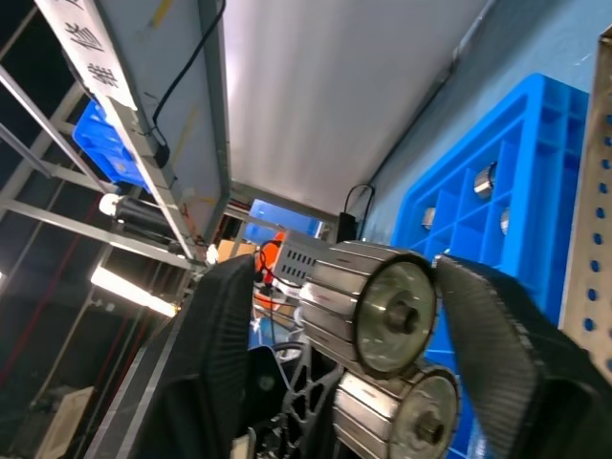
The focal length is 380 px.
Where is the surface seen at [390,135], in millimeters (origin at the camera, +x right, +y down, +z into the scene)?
(201, -217, 842)

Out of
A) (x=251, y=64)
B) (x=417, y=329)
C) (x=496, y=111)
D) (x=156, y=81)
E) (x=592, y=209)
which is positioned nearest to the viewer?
(x=417, y=329)

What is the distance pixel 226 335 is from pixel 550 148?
23.0cm

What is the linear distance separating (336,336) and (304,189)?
1097 mm

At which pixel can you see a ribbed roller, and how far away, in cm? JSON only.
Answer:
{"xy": [372, 306], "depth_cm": 9.8}

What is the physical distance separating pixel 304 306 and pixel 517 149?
248mm

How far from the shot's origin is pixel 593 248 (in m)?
0.187

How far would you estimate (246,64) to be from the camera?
0.780 meters

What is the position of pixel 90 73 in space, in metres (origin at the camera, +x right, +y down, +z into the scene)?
(-0.226, -0.172, 0.404)

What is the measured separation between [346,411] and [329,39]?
0.679 meters

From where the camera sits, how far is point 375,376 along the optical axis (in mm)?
101

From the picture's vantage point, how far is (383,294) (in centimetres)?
9.9

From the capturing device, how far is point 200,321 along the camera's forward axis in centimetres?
7.3

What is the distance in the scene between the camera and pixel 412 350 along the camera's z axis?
0.341ft

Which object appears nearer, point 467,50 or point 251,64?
point 467,50

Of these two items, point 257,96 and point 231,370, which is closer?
point 231,370

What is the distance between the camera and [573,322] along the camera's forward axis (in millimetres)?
174

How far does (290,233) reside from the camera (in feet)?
2.382
